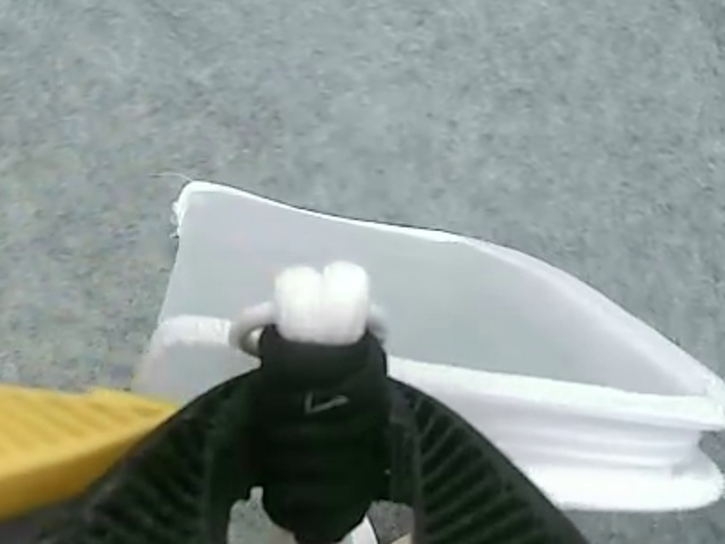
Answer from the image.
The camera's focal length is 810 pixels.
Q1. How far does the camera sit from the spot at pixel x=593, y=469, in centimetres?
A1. 15.6 centimetres.

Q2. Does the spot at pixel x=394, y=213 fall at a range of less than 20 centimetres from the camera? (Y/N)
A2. N.

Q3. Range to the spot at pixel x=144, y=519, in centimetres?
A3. 9.2 centimetres.

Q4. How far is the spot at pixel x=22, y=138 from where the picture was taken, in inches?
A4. 13.3 inches.

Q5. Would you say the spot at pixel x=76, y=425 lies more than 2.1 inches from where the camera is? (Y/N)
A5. Y.

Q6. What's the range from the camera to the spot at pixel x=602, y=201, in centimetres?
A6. 36.5 centimetres.

